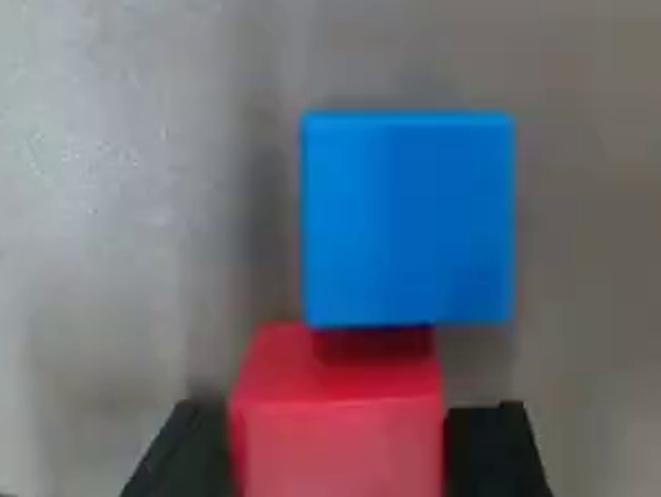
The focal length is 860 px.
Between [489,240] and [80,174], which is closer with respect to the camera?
[489,240]

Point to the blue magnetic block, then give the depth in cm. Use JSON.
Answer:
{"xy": [404, 216], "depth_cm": 13.8}

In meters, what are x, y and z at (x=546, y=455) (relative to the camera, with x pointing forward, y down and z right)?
(0.184, 0.044, 0.046)

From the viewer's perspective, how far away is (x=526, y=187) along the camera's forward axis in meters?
0.174

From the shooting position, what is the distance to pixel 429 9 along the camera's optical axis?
167 millimetres

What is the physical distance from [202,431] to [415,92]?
3.01 inches

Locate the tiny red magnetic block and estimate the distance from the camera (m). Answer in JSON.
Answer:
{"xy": [336, 482], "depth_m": 0.136}

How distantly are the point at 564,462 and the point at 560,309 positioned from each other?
3.3cm

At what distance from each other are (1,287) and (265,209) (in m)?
0.053

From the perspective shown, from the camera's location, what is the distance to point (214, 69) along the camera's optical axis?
169 mm

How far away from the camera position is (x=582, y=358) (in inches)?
7.10

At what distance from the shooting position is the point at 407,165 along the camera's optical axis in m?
0.137

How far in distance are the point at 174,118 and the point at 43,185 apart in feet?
0.093

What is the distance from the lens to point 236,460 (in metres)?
0.137

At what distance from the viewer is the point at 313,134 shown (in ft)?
0.446

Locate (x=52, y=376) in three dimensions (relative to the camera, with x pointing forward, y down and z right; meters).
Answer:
(0.178, 0.025, -0.055)

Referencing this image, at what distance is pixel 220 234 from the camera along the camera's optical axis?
0.174 m

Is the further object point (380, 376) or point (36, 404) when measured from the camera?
point (36, 404)
